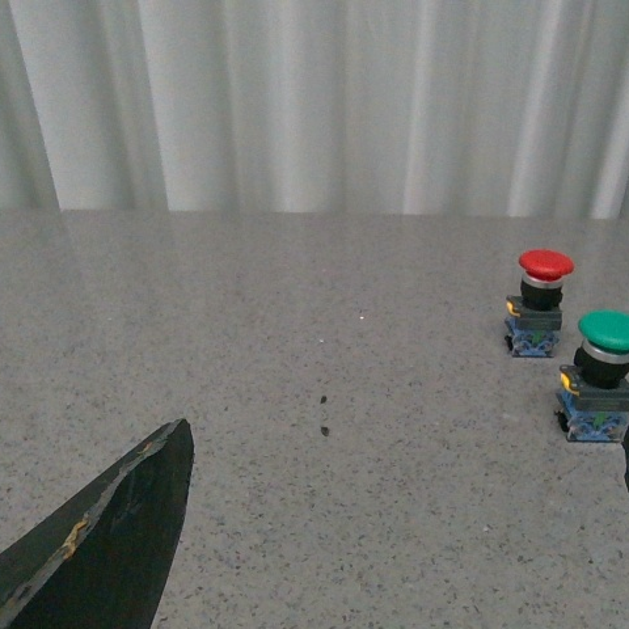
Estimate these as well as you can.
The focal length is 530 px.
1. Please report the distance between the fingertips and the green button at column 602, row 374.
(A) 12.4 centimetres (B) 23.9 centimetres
(B)
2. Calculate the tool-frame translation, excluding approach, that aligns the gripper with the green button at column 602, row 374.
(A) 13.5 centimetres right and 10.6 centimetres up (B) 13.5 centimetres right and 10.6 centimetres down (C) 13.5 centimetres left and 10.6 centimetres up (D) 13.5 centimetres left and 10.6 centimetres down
(B)
